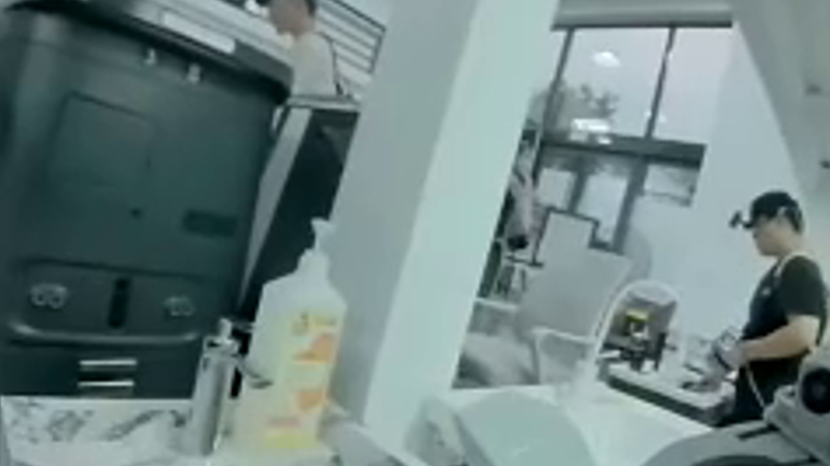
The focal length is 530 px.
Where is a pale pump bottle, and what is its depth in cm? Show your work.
Position in the image: (302, 317)
Edges: (253, 330), (339, 347)
Apparent size = √((339 − 253)² + (347 − 330)²) = 88 px
Actual size ≈ 10.9 cm
Depth = focal length × actual size / apparent size = 530 × 10.9 / 88 = 65.6 cm
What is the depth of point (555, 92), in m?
6.579
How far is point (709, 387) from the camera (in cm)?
201.6
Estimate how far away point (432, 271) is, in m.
0.918
